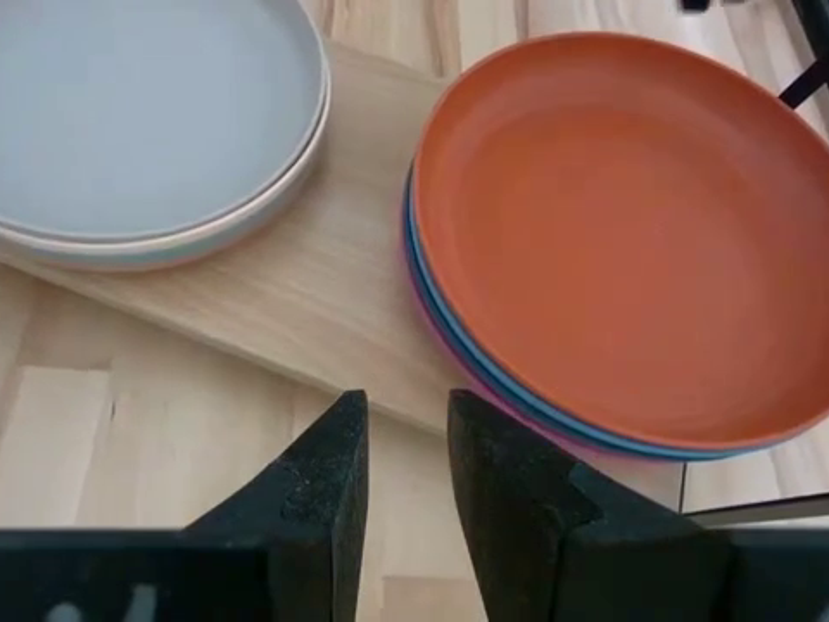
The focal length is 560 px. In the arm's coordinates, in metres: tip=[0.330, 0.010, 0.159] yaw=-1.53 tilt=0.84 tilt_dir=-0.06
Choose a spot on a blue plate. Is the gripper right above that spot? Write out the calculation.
Blue plate: pixel (534, 408)
Going straight down, the gripper lands at: (344, 519)
Gap right in the image ~ 0.064 m
Gap up in the image ~ 0.030 m
Image right, in the arm's axes = (cos(yaw), sin(yaw)) = (cos(-1.53), sin(-1.53)) = (0.041, -0.999)
Image up, in the arm's axes = (-sin(yaw), cos(yaw)) = (0.999, 0.041)
Move = gap right * image right + gap up * image up = 0.064 * (0.041, -0.999) + 0.030 * (0.999, 0.041) = (0.033, -0.063) m
Goal = tip + move = (0.330, 0.010) + (0.033, -0.063) = (0.363, -0.053) m
Length of the move = sqrt(0.033**2 + (-0.063)**2) = 0.071 m
Lined up (within 0.02 m)? 0.071 >= 0.02, so no
